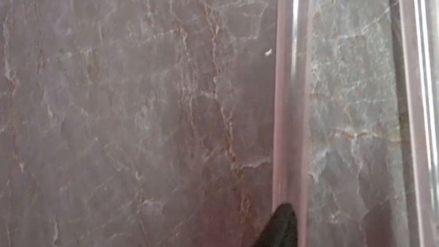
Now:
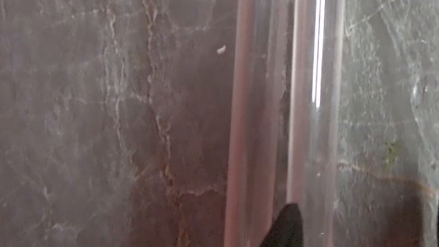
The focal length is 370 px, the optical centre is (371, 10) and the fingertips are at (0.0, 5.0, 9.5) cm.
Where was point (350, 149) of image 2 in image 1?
[370, 121]
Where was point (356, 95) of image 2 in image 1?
[371, 79]
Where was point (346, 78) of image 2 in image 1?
[363, 66]
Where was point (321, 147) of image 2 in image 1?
[348, 121]
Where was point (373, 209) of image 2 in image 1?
[389, 166]
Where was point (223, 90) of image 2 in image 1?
[270, 84]
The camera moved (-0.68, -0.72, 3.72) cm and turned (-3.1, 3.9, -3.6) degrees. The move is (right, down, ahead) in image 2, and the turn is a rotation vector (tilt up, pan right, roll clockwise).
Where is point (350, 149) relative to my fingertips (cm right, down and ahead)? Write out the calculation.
Same point in image 1: (370, 121)
Lens distortion: small
Corrected for the turn = (370, 121) rotated by (3.1, -3.9, 3.6) degrees = (339, 99)
Shift in y = 99 − 149 = -50 px
Pixels from centre = 99 − 10 = 89 px
Depth = (focal length × move down − pixels from centre × move ahead) ÷ shift = (370 × (-0.72) − 89 × 3.72) ÷ (-50) = (-266.4 − 331.08) ÷ (-50) = -597.48 ÷ (-50) = 11.9 cm
Right of the camera ≈ -0.7 cm
Down from the camera ≈ 4.2 cm
From the fingertips = (right, down, depth) − fingertips = (-0.7, 4.2, 11.9) − (0.0, 5.0, 9.5) = (-0.7, -0.8, 2.4) cm
Between the fingers? no
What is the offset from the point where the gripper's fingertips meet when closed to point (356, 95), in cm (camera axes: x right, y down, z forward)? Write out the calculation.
Same point in image 1: (371, 79)
Lens distortion: small
Corrected for the turn = (371, 79) rotated by (3.1, -3.9, 3.6) degrees = (342, 58)
Shift in y = 58 − 95 = -37 px
Pixels from centre = 58 − 10 = 48 px
Depth = (focal length × move down − pixels from centre × move ahead) ÷ shift = (370 × (-0.72) − 48 × 3.72) ÷ (-37) = (-266.4 − 178.56) ÷ (-37) = -444.96 ÷ (-37) = 12.0 cm
Right of the camera ≈ -0.5 cm
Down from the camera ≈ 2.6 cm
From the fingertips = (right, down, depth) − fingertips = (-0.5, 2.6, 12.0) − (0.0, 5.0, 9.5) = (-0.5, -2.4, 2.5) cm
Between the fingers? no
